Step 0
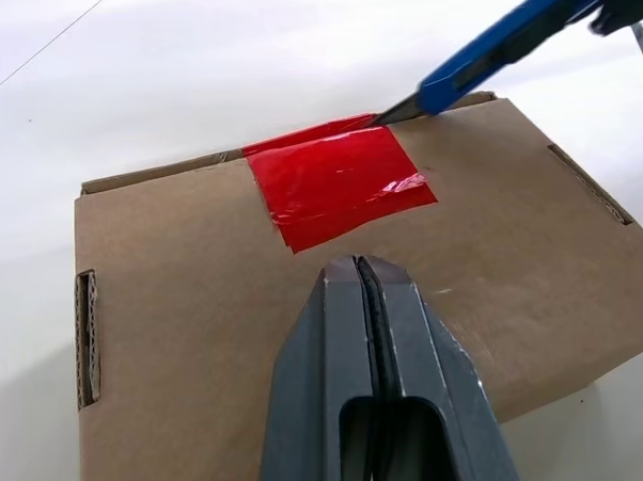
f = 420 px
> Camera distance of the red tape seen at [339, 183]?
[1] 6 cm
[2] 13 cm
2
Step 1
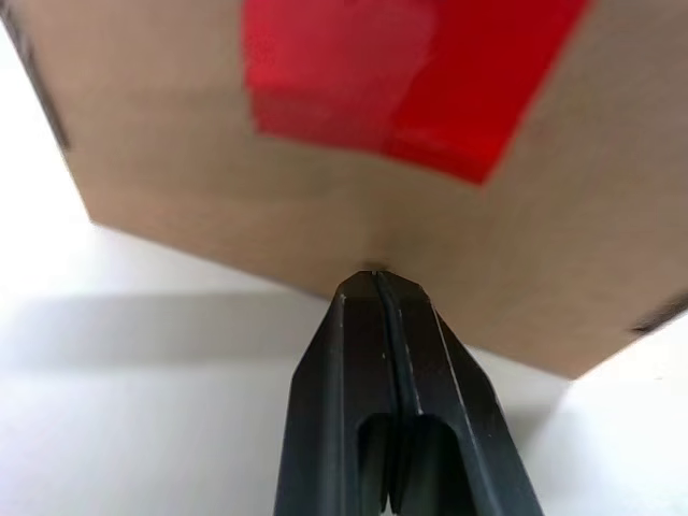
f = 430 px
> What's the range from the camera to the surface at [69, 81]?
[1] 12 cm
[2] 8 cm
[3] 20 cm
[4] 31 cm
2
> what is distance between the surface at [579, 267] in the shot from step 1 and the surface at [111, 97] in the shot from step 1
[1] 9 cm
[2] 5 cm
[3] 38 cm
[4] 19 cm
1
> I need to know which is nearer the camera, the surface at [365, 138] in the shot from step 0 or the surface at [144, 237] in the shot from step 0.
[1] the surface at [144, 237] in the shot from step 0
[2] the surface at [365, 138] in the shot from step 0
1
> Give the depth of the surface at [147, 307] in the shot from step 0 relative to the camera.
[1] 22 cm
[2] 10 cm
2
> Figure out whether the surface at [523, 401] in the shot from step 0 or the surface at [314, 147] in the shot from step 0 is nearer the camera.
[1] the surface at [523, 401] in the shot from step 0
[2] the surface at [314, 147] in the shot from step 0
1
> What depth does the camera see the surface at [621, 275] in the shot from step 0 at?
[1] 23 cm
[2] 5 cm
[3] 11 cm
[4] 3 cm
3
